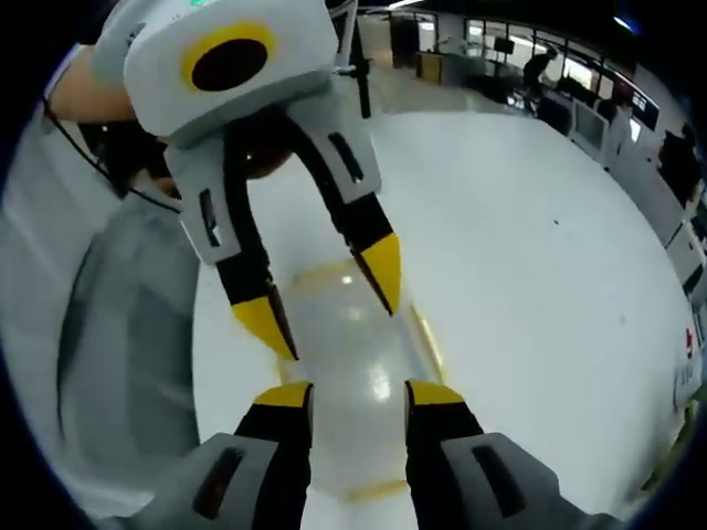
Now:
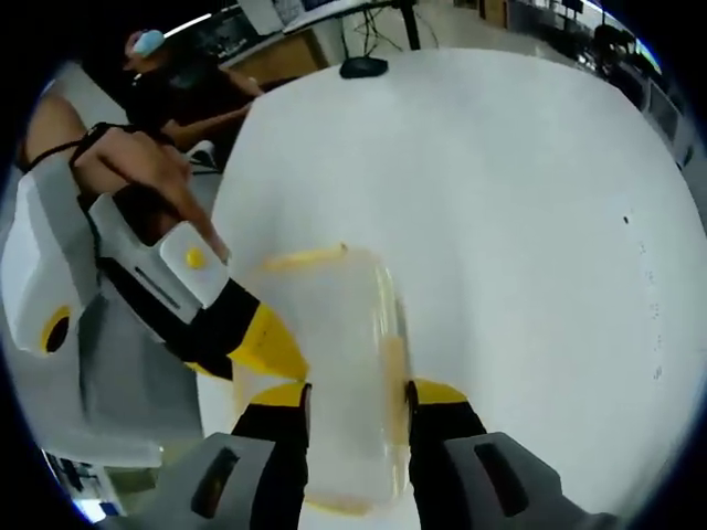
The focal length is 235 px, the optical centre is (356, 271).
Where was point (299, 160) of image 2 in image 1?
[287, 213]
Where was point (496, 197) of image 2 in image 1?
[451, 228]
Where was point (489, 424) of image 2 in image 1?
[495, 389]
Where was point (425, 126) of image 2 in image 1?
[389, 183]
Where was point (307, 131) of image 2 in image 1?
[289, 190]
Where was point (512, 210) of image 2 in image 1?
[465, 235]
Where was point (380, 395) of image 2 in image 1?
[400, 388]
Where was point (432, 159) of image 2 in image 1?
[399, 207]
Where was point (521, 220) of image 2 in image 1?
[473, 241]
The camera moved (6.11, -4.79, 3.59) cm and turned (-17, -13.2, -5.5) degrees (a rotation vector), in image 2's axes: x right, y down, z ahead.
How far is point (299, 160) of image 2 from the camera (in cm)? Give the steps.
In image 1: (287, 213)
Lens distortion: too large to triangulate
Estimated depth ≈ 28.8 cm
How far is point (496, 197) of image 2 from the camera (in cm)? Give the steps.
In image 1: (451, 228)
Lens distortion: too large to triangulate
Estimated depth ≈ 19.9 cm
